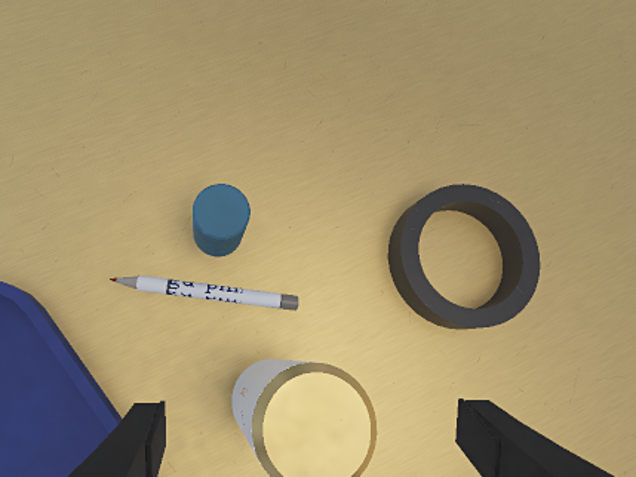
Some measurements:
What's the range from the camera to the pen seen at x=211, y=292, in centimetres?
32.9 centimetres.

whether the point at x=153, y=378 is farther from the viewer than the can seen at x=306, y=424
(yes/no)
yes

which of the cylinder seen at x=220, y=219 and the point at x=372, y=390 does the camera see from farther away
The point at x=372, y=390 is farther.

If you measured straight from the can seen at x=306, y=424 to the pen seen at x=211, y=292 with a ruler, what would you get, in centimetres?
~14.6 centimetres

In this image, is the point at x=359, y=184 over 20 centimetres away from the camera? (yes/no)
yes

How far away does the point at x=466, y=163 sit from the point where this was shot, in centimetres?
It's about 40.8 centimetres away.

